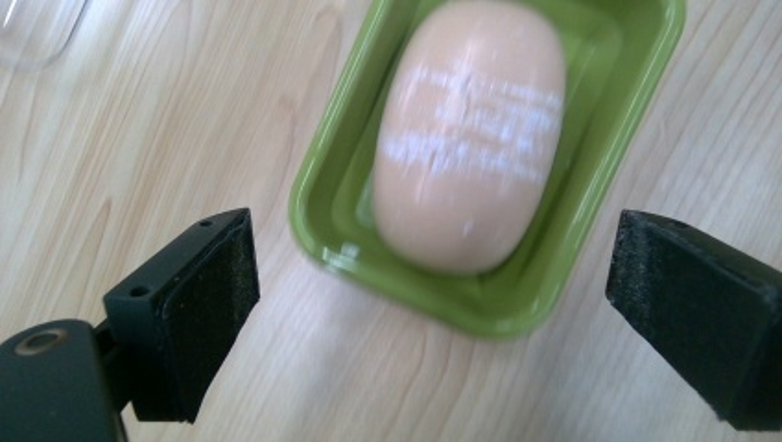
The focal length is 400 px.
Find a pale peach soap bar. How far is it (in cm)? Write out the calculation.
Position in the image: (471, 129)
Edge pixels: (384, 116), (553, 155)
Apparent size = √((553 − 384)² + (155 − 116)²) = 173 px
Real size ≈ 5.4 cm
Depth = focal length × real size ÷ apparent size = 400 × 5.4 ÷ 173 = 12.5 cm
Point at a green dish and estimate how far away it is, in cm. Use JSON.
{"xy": [637, 111], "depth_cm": 12.1}
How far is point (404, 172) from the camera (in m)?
0.12
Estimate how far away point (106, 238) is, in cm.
17.6
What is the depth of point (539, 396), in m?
0.15
